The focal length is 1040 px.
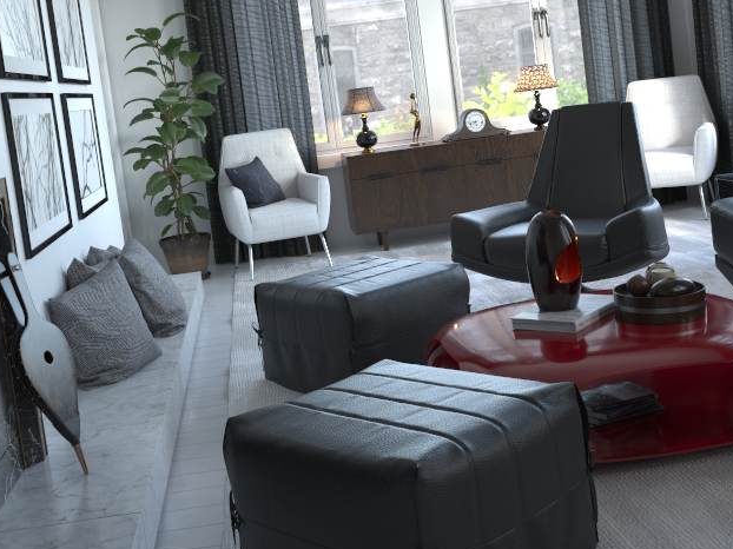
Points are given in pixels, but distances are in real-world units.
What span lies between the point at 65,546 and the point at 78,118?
255 centimetres

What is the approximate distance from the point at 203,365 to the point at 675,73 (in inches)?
164

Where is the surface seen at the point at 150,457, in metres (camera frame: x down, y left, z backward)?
(0.48, 0.56, -2.74)

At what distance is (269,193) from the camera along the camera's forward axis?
611 centimetres

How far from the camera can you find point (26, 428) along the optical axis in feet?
9.04

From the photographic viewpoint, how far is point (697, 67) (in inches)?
273

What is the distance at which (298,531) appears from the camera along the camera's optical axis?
2083 mm

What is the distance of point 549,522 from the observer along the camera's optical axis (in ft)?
7.02

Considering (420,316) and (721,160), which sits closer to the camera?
(420,316)

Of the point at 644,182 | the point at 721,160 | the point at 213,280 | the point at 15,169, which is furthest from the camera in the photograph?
the point at 721,160

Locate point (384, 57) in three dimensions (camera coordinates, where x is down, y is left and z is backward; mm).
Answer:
(-1406, -120, -6693)

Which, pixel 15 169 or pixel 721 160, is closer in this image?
pixel 15 169

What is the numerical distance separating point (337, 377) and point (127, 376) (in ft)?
2.35

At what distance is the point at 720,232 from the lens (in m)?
3.97

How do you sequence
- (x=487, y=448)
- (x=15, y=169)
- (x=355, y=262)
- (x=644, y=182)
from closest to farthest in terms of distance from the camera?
(x=487, y=448) < (x=15, y=169) < (x=355, y=262) < (x=644, y=182)

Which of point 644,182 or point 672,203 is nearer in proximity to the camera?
point 644,182

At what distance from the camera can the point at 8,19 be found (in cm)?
324

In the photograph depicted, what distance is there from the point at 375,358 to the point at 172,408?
0.67 meters

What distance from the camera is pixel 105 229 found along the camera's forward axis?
4.91 metres

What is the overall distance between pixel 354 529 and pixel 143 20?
5.13 metres

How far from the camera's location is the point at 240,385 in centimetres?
378

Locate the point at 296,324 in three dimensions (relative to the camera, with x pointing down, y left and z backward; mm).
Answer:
(171, 242, -3611)

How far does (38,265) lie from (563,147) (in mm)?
2410
